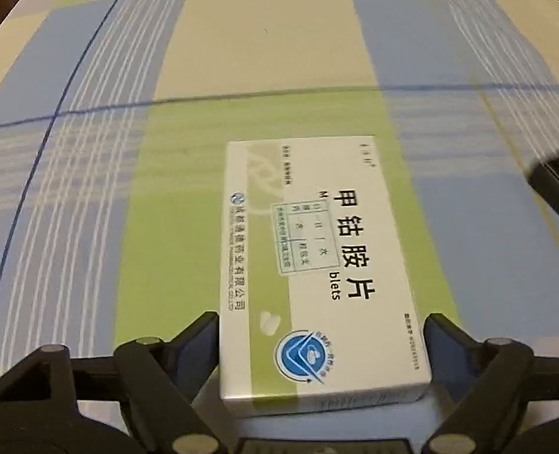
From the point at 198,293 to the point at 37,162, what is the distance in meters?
0.144

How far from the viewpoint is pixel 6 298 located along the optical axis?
189 millimetres

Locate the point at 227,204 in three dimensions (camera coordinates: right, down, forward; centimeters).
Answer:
(-2.1, -0.9, 17.8)

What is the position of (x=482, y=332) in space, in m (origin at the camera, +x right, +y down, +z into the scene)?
(0.085, 0.046, 0.169)

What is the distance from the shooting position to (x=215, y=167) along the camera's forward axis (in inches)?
9.06

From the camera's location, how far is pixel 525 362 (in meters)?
0.083

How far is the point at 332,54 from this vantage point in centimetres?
28.5

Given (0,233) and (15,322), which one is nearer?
(15,322)

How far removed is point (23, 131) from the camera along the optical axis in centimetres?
25.9

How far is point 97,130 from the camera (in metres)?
0.252

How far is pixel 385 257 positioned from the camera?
15.8cm

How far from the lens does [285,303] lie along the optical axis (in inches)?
5.91

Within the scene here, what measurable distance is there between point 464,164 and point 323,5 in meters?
0.192

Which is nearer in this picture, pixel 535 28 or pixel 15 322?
pixel 15 322

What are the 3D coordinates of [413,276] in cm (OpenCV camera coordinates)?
(5.9, 2.2, 18.7)

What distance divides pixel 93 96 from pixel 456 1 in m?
0.312

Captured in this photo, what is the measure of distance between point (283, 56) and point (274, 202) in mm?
152

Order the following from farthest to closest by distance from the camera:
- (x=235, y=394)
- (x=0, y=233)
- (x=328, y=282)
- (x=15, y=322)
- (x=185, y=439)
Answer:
(x=0, y=233), (x=15, y=322), (x=328, y=282), (x=235, y=394), (x=185, y=439)

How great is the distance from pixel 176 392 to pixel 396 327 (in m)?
0.085

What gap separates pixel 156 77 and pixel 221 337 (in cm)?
20.5

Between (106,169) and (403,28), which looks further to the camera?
(403,28)

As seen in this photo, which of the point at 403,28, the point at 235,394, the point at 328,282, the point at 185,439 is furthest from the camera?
the point at 403,28

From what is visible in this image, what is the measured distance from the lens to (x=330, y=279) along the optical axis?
6.09 inches
